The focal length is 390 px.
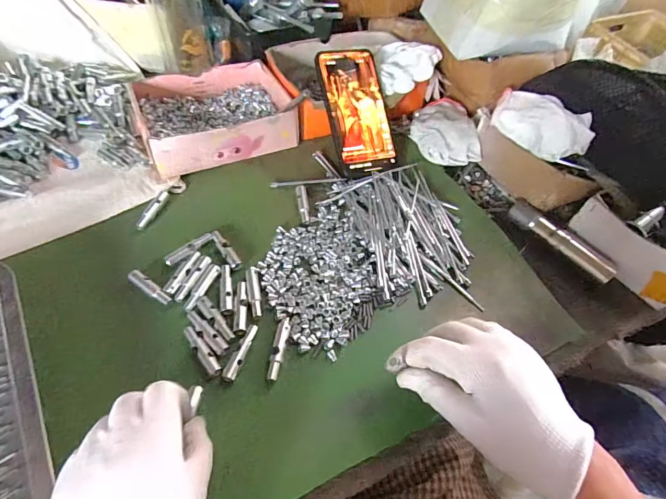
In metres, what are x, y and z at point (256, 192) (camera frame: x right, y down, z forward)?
(-0.091, -0.067, 0.463)

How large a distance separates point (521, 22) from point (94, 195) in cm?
50.2

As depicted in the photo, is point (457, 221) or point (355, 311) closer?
point (355, 311)

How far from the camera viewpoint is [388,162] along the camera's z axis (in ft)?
1.573

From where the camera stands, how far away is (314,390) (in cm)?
33.0

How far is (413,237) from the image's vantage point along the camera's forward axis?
41.7cm

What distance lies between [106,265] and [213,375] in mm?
162

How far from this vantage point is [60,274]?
0.368m

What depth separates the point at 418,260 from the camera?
0.404 m

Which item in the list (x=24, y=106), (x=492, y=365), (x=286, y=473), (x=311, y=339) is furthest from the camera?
(x=24, y=106)

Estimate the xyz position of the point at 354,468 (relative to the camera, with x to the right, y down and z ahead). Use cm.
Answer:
(1.7, 16.8, 30.0)

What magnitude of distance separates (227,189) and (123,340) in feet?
0.668

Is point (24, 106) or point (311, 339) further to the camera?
point (24, 106)

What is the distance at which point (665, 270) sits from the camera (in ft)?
1.230

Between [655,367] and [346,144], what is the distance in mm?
498

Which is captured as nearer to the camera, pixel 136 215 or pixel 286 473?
pixel 286 473

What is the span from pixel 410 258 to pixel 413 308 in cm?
5.5

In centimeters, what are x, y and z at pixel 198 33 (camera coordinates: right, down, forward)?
(-16.9, -27.4, 49.3)

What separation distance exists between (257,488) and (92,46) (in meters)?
0.592

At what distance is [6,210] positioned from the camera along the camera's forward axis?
0.408 meters

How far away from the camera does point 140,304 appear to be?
36.0cm

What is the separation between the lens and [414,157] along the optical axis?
0.498 m

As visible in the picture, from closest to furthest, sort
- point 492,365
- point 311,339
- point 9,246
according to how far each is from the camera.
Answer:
point 492,365, point 311,339, point 9,246
